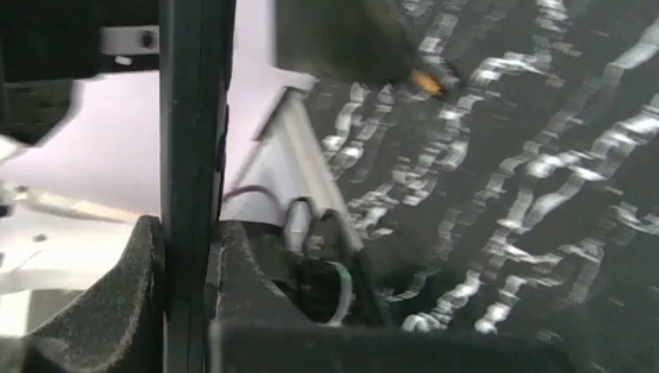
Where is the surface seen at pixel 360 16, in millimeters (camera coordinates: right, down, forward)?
(7, -42, 152)

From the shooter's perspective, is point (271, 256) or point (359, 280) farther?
point (359, 280)

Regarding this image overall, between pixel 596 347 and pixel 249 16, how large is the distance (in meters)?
0.516

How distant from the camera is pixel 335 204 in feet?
2.218

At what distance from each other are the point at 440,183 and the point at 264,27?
32.9 centimetres

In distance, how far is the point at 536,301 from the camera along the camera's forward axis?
44.8 centimetres

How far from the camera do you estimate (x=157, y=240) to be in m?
0.118

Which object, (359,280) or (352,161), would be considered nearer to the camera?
(359,280)

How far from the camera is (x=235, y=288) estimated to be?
96 mm

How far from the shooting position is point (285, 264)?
1.824ft

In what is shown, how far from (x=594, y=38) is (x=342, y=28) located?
357 mm

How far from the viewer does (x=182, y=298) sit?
0.365ft

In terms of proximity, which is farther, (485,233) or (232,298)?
(485,233)

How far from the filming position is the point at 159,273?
0.332 feet

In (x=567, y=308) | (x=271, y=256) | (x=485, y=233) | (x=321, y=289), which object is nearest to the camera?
(x=567, y=308)

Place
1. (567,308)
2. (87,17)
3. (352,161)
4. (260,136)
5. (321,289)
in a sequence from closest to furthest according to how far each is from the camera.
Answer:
(87,17) → (567,308) → (321,289) → (352,161) → (260,136)

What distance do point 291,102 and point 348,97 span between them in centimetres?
13.7

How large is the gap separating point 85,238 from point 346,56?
1.277 feet

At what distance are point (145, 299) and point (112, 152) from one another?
0.757m

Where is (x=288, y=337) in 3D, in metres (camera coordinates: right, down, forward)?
(-0.002, 0.009, 0.035)

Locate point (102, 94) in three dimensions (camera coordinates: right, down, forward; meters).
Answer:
(-0.289, -0.117, 0.735)

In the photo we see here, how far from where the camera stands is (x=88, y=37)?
0.569 ft

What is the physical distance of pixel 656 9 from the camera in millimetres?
428
